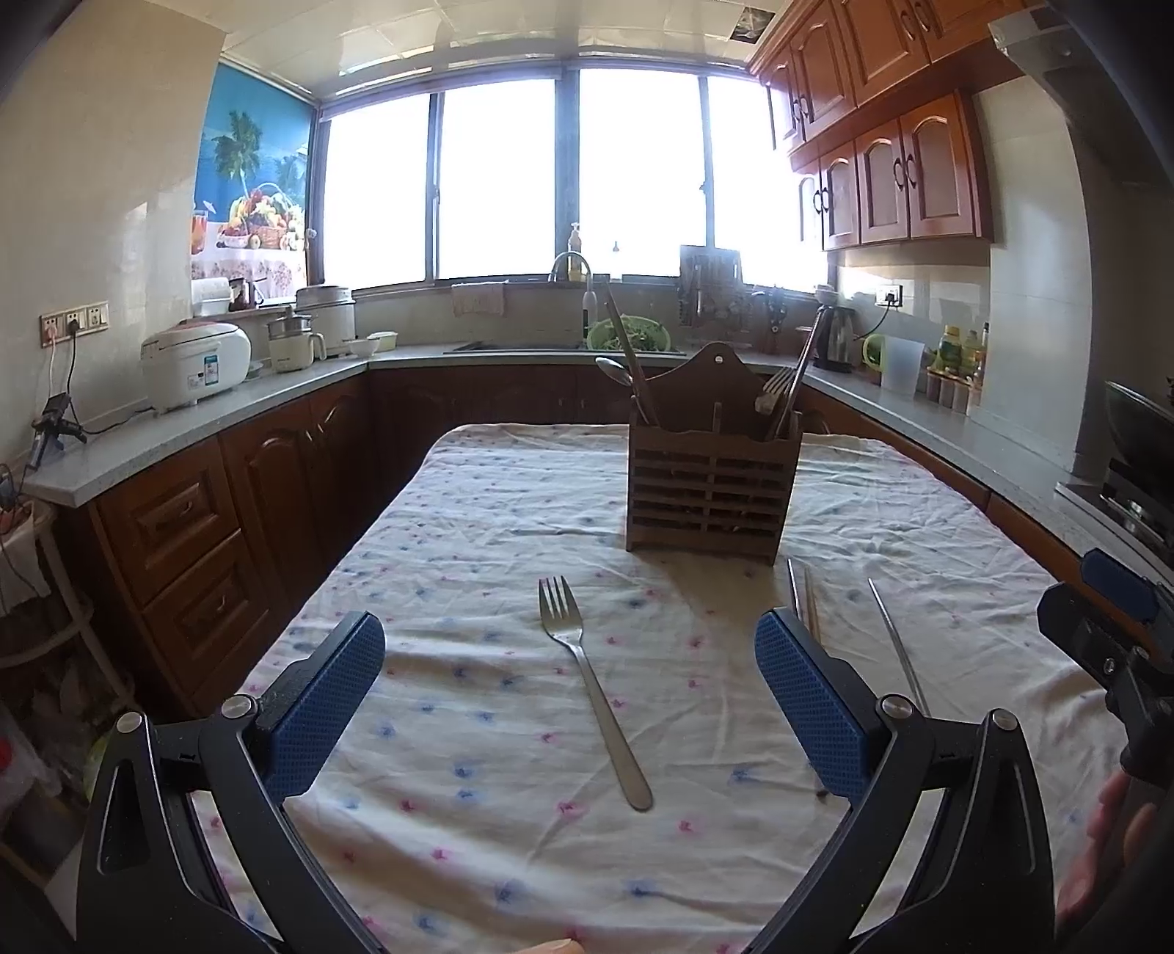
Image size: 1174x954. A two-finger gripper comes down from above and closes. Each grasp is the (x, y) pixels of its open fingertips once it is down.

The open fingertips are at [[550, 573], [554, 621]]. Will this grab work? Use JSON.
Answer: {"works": false, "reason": "slips"}

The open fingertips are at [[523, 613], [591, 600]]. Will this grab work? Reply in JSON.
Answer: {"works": false, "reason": "slips"}

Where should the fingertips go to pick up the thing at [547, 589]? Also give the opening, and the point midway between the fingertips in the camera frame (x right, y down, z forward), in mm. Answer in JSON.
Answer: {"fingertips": [[519, 600], [586, 590]], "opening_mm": 52, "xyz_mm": [-8, 86, 338]}

